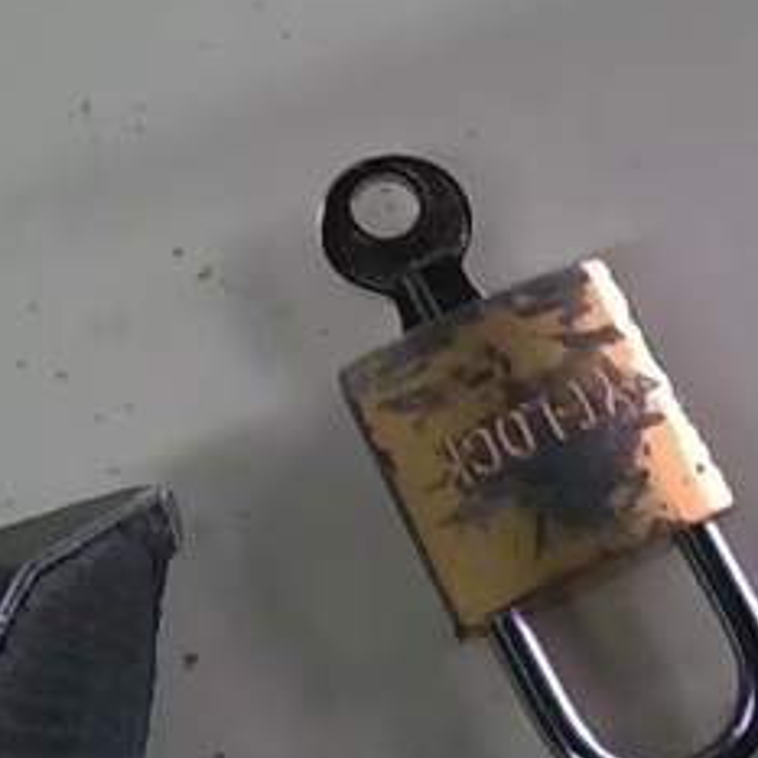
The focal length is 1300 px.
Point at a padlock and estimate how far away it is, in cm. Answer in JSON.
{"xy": [535, 447], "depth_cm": 10.0}
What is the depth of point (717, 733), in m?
0.10
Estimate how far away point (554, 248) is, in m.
0.12
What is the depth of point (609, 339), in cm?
10.2
